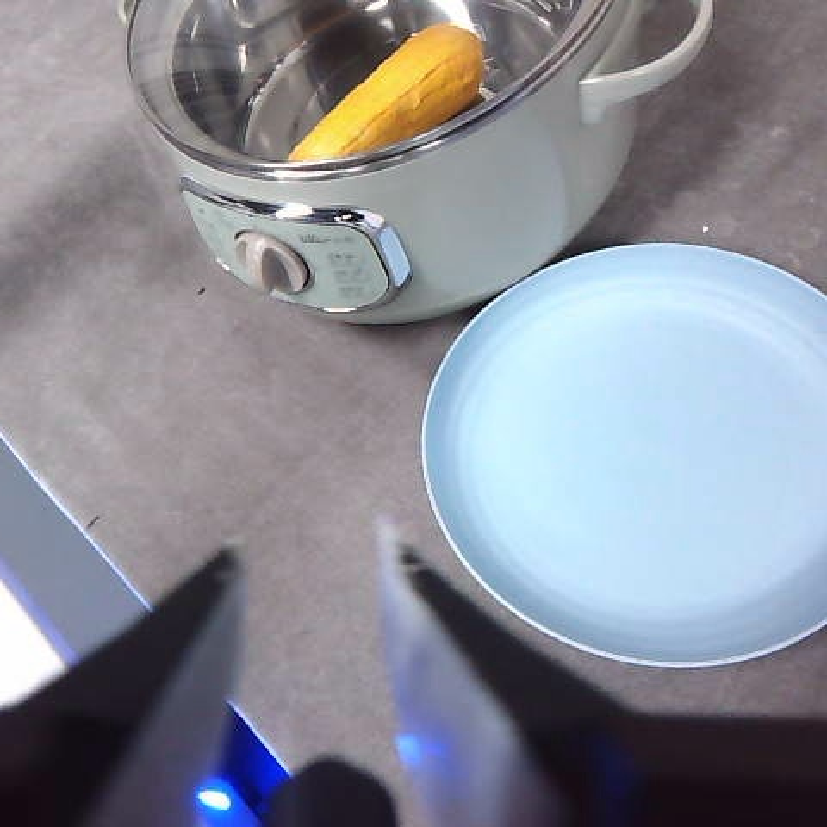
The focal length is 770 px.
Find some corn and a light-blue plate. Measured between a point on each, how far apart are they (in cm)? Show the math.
Corn: at (428, 81), depth ≈ 39.7 cm
Light-blue plate: at (638, 429), depth ≈ 36.4 cm
Gap in the image plane ≈ 20.0 cm
Depth gap = 39.7 − 36.4 = 3.3 cm
Total distance = √(gap in the image plane² + depth gap²) = √(20.0² + 3.3²) = 20.3 cm
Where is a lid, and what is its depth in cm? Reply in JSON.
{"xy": [236, 78], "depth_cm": 43.6}
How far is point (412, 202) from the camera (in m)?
0.331
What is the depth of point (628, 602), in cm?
33.6
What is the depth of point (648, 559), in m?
0.340
